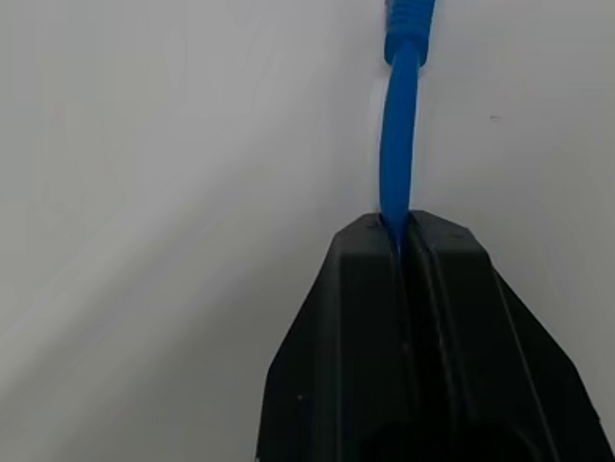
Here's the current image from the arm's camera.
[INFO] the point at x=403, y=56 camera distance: 11.5 centimetres
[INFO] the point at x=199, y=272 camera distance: 11.3 centimetres
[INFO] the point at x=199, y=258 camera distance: 11.4 centimetres
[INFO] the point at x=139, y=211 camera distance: 12.0 centimetres
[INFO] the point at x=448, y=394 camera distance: 6.3 centimetres
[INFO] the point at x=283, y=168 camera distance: 12.0 centimetres
